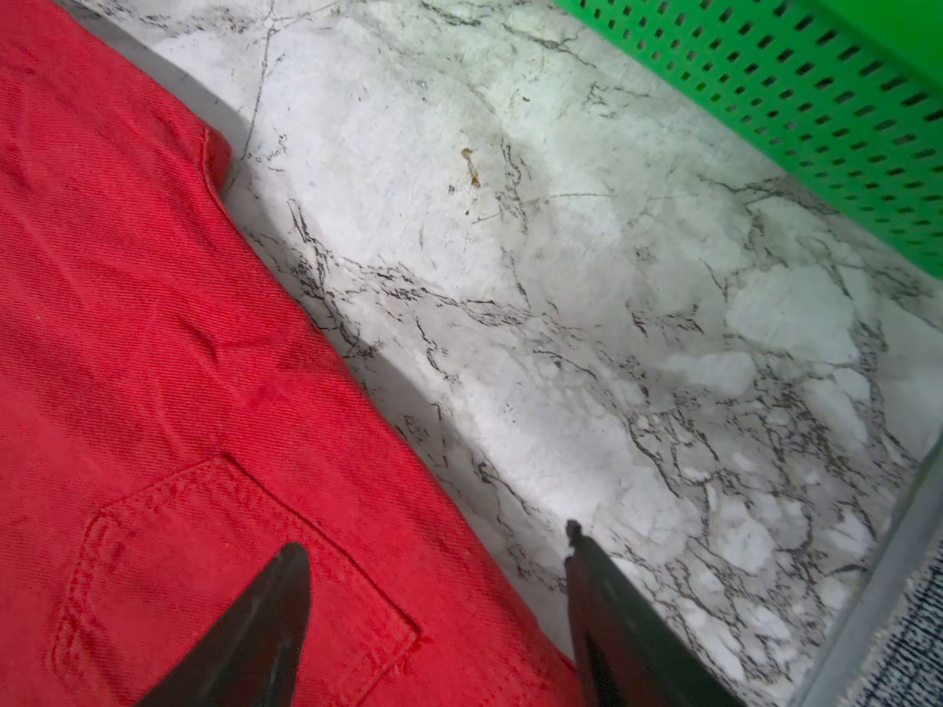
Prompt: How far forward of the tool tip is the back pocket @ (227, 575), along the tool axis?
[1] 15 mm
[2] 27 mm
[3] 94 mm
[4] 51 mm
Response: [4] 51 mm

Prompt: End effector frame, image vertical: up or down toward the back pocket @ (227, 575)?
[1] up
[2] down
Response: [2] down

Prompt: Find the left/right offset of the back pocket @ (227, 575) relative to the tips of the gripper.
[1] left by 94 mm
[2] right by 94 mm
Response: [1] left by 94 mm

